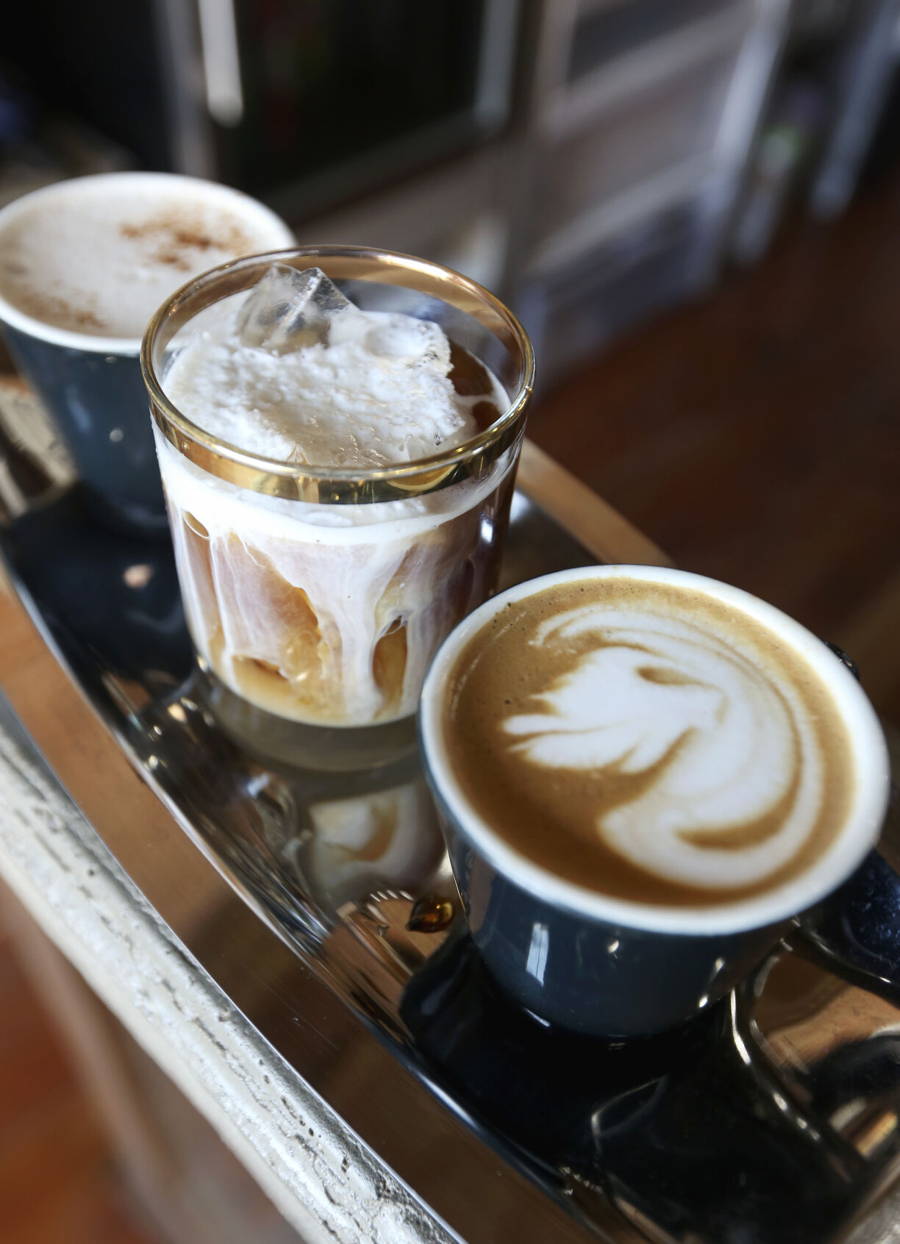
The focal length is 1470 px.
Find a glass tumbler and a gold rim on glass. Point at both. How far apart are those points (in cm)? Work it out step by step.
Glass tumbler: pixel (336, 534), depth: about 28.5 cm
Gold rim on glass: pixel (339, 478), depth: about 27.3 cm
Difference in the image plane: about 1.0 cm
Depth difference = 28.5 - 27.3 = 1.2 cm
Distance = sqrt(difference in the image plane^2 + depth difference^2) = sqrt(1.0^2 + 1.2^2) = 1.6 cm
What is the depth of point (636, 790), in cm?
26.8
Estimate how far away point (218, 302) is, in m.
0.33
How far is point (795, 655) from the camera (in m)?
0.29
